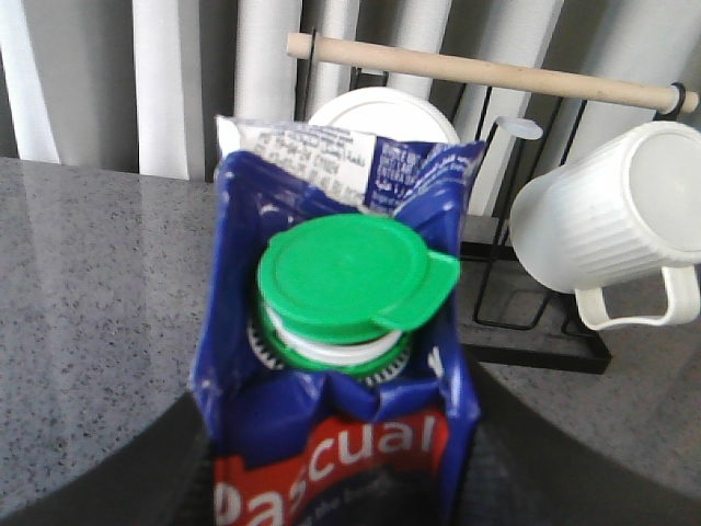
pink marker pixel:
not in frame
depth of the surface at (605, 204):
27.0 centimetres
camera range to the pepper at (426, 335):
pepper not found
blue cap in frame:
0
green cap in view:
1
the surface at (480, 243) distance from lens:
45.9 centimetres
